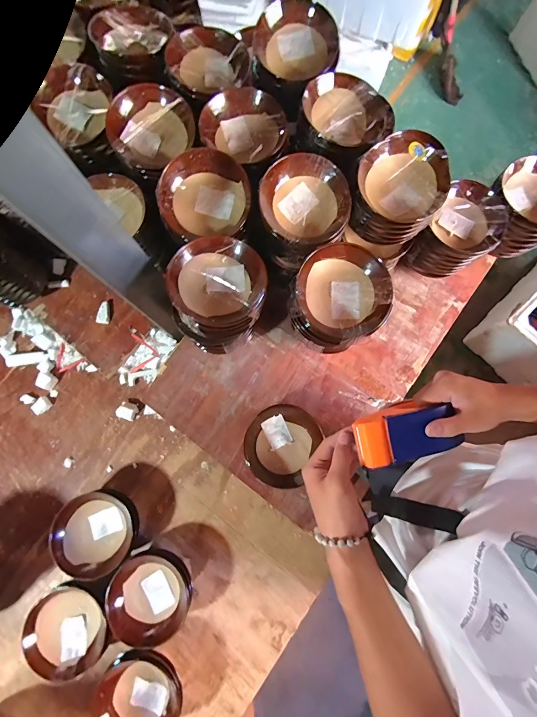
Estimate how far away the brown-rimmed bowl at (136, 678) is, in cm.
64.2
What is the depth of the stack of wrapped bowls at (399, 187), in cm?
60.2
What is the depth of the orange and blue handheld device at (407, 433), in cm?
42.0
